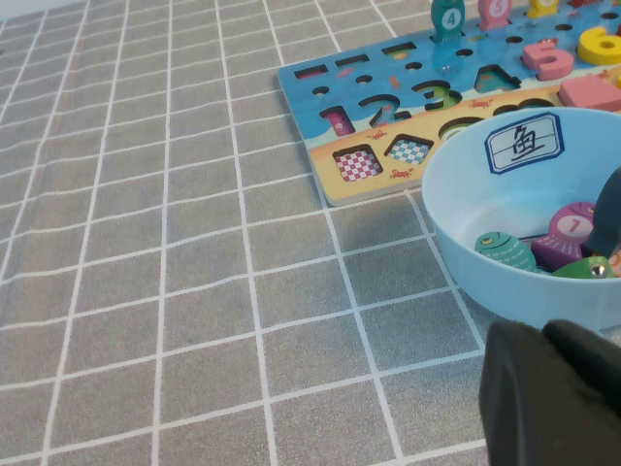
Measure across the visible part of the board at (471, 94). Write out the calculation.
Real size ~ 21.3 cm
Endpoints: (303, 139), (589, 63)
Size in pixels = sqrt((589 - 303)**2 + (139 - 63)**2) = 296 px
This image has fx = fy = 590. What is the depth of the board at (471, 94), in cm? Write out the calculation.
Distance from the camera = focal length * real size / size in pixels = 590 * 21.3 / 296 = 42.5 cm
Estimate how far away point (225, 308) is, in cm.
31.6
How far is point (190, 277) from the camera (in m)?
0.34
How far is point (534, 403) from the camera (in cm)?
8.1
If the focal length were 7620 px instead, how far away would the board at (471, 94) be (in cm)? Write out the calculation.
Distance from the camera = focal length * real size / size in pixels = 7620 * 21.3 / 296 = 548.3 cm
